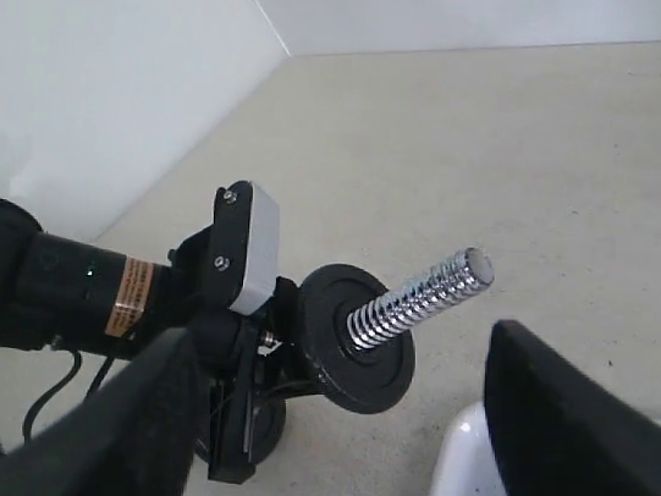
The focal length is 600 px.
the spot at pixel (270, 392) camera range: 33.9 centimeters
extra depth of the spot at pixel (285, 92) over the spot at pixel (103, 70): 14.9 centimeters
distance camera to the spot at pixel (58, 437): 8.1 centimeters
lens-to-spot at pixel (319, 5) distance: 89.6 centimeters
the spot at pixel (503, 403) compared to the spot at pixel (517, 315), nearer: The spot at pixel (503, 403)
